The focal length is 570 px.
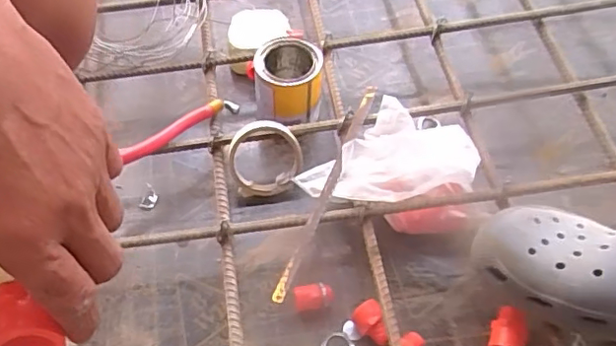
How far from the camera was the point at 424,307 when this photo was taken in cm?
63.0

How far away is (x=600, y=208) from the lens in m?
0.700

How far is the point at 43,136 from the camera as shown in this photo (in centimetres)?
21.4

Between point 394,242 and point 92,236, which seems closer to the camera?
point 92,236

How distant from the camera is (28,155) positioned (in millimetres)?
207

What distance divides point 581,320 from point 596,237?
3.33 inches

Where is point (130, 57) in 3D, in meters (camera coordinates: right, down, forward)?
(-0.237, -0.153, 0.735)

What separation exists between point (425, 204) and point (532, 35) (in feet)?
1.302

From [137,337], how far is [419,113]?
0.423m

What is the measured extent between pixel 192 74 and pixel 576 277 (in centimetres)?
55.1

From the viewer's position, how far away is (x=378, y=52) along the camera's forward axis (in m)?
0.841

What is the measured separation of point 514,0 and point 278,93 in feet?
1.430

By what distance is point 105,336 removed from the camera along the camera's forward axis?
59.7 cm

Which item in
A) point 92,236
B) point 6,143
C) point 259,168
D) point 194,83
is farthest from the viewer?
point 194,83

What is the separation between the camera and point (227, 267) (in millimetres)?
609

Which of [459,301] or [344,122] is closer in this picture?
[459,301]

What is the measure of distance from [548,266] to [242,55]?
1.499 ft

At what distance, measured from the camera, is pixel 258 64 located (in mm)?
714

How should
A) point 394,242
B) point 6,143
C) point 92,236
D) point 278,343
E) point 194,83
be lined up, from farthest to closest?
point 194,83 > point 394,242 > point 278,343 > point 92,236 > point 6,143

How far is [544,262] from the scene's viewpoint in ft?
1.784

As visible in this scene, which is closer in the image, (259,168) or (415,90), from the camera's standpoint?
(259,168)

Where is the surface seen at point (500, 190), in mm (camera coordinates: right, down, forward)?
(207, 20, 648)

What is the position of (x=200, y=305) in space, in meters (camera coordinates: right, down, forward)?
(-0.122, 0.149, 0.621)
